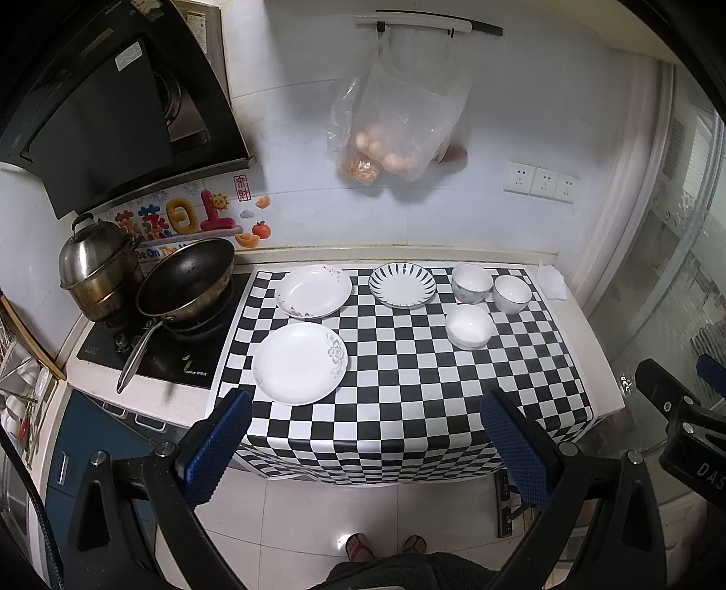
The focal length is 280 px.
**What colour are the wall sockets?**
The wall sockets are white.

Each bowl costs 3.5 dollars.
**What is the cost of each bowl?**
3.5 dollars

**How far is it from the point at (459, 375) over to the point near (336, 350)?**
264 mm.

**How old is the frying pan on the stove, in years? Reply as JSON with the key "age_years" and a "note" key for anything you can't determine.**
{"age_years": null, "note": "The pan's age can't be told from the photo."}

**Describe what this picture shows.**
It shows a kitchen counter with plates and bowls laid out on a patterned cloth, next to a stove with a pan and a pot, with gripper parts visible in the foreground.

